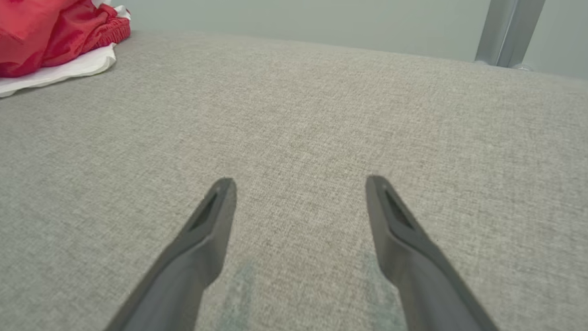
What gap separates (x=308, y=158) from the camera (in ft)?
0.568

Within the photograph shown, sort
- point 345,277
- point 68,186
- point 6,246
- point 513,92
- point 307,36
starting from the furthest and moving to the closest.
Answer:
1. point 307,36
2. point 513,92
3. point 68,186
4. point 6,246
5. point 345,277

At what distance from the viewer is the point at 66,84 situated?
274 millimetres

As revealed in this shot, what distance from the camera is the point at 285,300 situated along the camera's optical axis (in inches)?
4.58

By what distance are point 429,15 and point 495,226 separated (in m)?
0.509

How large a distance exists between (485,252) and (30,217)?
0.207m

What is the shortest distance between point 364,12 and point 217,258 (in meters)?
0.598

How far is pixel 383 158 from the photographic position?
169mm

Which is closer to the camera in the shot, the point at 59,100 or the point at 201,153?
the point at 201,153

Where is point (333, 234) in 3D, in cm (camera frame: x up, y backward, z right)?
(-2.9, -13.5, 1.6)

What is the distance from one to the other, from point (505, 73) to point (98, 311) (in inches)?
12.10

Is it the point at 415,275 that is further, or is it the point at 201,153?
the point at 201,153

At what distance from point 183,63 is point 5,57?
0.485ft

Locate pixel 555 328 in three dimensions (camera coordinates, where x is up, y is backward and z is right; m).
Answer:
(-0.052, -0.103, 0.084)

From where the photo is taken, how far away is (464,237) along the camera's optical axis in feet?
0.429

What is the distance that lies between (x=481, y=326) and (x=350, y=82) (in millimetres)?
203

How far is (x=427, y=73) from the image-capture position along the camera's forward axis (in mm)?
255

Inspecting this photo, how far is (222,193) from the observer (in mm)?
97

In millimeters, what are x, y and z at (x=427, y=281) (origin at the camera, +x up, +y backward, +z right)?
(-25, -72, 29)

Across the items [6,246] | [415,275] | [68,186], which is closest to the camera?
[415,275]

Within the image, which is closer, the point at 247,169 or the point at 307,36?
the point at 247,169

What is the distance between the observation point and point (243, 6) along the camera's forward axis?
0.678 meters

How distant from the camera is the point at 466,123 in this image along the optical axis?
190mm
